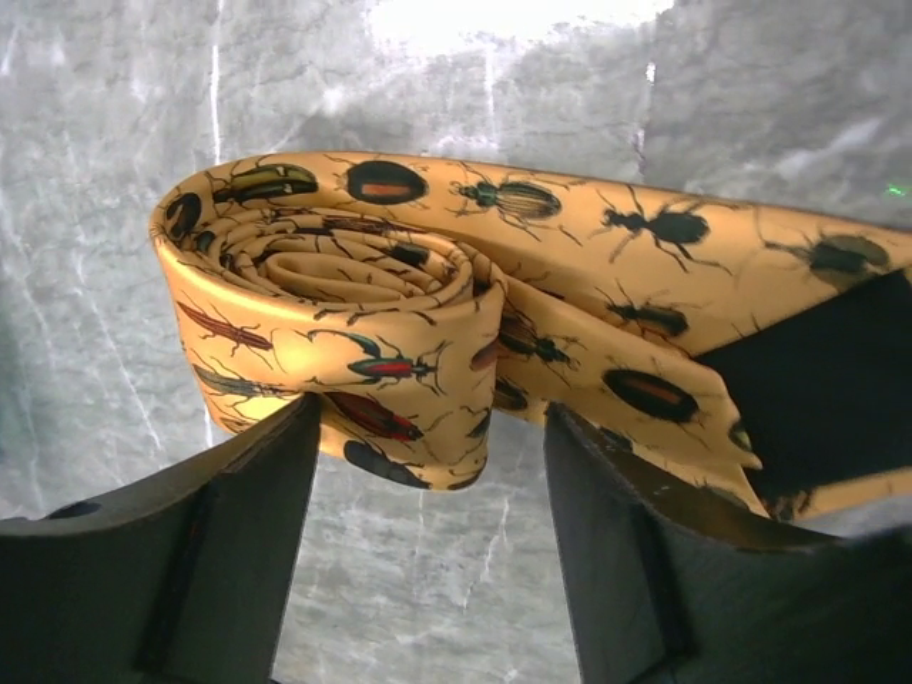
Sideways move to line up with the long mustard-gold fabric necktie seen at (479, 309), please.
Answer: right: 1.1 centimeters
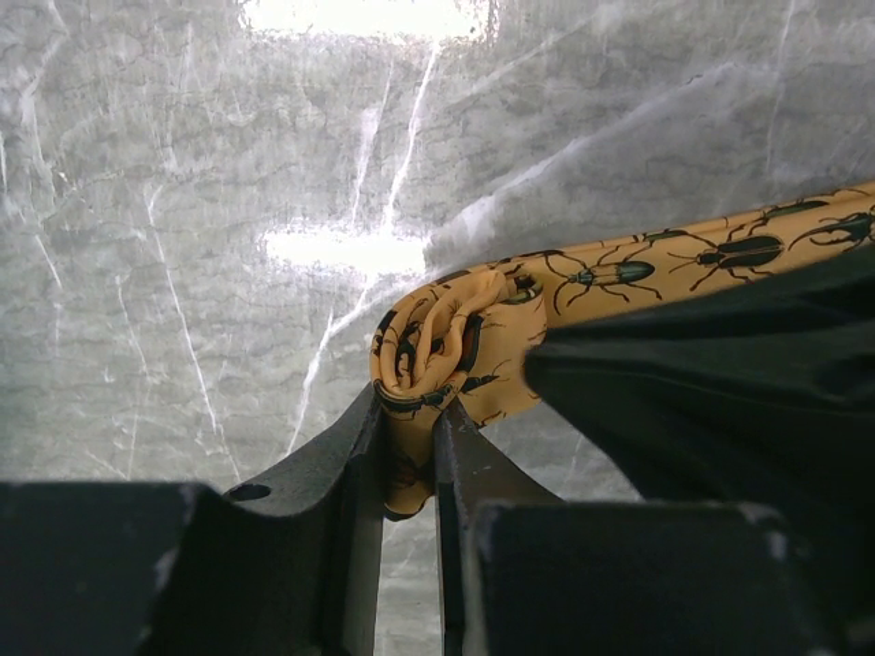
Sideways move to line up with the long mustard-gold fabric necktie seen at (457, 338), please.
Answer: right: 1.1 centimeters
